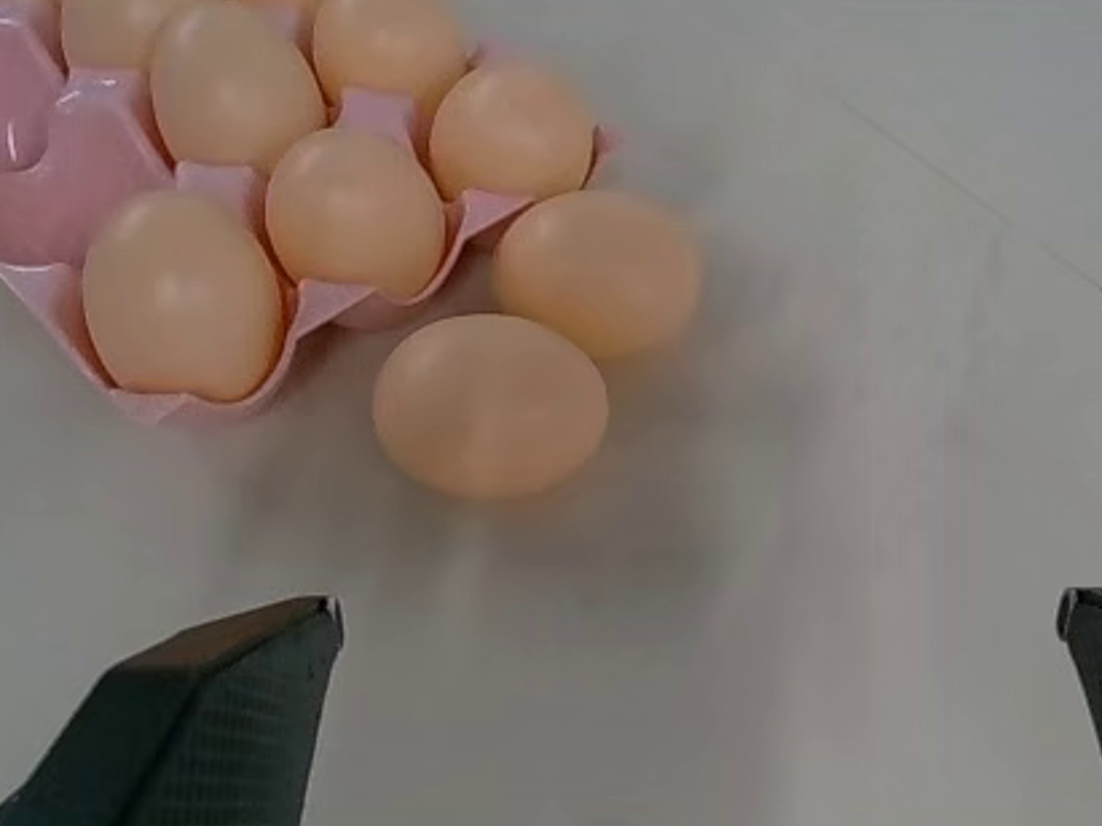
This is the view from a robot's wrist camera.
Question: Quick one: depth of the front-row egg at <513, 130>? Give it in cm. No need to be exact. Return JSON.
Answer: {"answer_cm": 26}

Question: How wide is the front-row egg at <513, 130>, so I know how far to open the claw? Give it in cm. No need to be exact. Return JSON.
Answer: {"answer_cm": 4}

